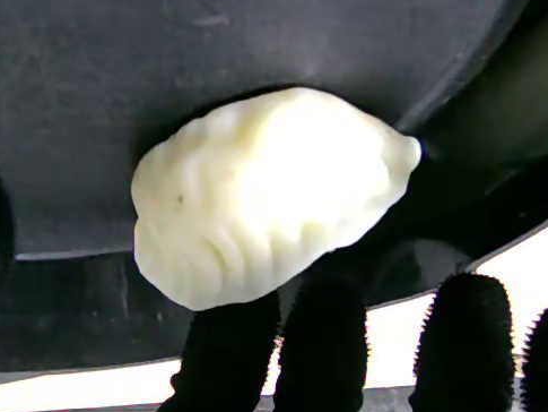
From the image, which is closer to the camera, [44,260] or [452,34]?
[452,34]

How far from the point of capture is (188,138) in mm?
131

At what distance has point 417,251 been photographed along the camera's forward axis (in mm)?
156

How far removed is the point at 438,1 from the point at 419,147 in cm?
3.9

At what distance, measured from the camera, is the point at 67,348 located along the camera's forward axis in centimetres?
17.3

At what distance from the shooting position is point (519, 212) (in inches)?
5.43

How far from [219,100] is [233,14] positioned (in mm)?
22

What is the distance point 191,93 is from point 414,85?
0.047 meters

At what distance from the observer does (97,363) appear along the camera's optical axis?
0.175 metres

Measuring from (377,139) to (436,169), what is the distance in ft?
0.066

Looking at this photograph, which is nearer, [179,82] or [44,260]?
[179,82]

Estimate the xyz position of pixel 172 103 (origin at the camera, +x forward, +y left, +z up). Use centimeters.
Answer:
(13.0, 2.1, 2.1)

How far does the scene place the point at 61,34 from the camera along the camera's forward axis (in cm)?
10.9

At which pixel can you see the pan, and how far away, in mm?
(36,8), 103 mm

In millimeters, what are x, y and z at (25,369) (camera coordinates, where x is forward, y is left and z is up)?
(168, 72, -47)

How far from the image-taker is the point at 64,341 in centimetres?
17.3

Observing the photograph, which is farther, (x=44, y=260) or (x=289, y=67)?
(x=44, y=260)

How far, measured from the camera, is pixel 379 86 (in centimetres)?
13.5
